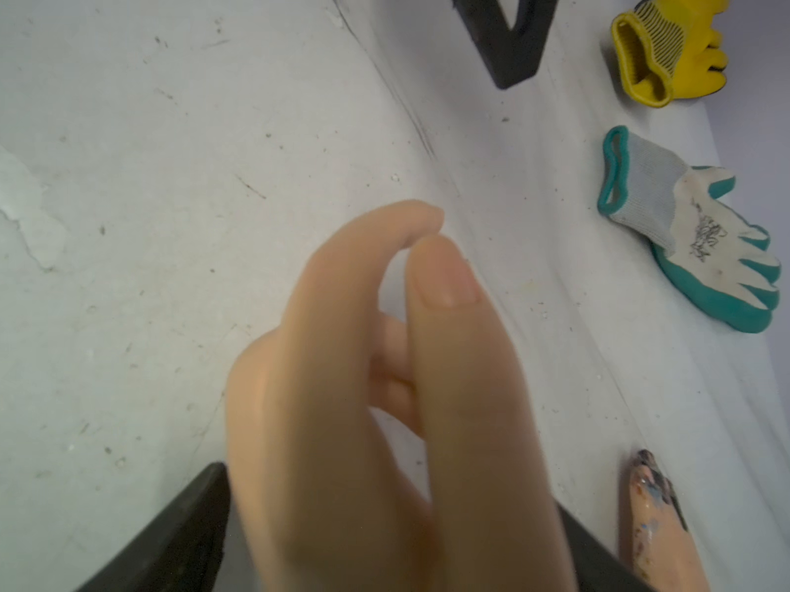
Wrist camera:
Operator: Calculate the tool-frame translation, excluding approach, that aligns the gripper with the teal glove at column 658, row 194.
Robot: 21.9cm right, then 3.7cm up
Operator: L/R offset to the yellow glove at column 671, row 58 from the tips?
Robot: 24.4cm right
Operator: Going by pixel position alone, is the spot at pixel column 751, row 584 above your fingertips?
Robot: no
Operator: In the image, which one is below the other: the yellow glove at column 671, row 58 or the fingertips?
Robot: the fingertips
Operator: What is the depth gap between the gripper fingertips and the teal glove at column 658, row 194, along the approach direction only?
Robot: 18.7cm
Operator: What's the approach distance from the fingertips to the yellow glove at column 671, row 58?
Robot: 24.7cm
